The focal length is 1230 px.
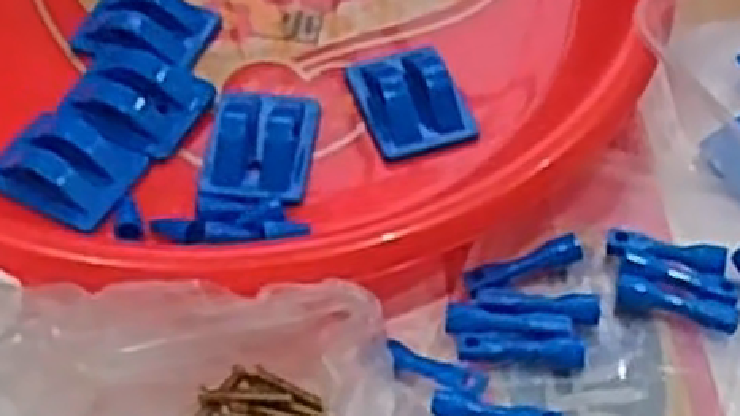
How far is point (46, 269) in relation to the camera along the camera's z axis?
0.363 meters

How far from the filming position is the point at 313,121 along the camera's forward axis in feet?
1.362

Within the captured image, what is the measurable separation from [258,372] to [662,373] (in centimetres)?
11.9

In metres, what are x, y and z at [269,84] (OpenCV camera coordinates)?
(-0.035, -0.042, 0.429)

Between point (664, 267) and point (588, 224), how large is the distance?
0.032 meters

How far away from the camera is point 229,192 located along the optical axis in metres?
0.396

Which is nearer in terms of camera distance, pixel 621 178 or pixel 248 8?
pixel 621 178

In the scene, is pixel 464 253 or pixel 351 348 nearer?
pixel 351 348

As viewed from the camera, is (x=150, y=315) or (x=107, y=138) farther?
(x=107, y=138)

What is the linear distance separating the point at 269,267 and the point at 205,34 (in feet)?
0.335

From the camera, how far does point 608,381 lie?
0.358m

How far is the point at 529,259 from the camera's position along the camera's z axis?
0.372 m

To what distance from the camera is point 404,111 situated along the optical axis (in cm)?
41.4

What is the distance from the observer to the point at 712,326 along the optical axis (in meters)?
0.365

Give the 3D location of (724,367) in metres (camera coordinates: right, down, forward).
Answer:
(0.105, 0.047, 0.361)

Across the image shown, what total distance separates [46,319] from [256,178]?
0.110 m

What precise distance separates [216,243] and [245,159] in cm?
3.4

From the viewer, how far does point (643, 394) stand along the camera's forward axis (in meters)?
0.356

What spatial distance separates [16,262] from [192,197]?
0.203 feet

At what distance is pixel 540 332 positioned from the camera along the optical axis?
1.177ft

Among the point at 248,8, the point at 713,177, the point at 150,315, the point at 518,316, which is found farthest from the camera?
the point at 248,8

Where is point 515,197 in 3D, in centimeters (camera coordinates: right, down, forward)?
(4.7, -0.3, 39.7)

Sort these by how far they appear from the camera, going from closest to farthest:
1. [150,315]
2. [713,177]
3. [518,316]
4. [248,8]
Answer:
[150,315], [518,316], [713,177], [248,8]
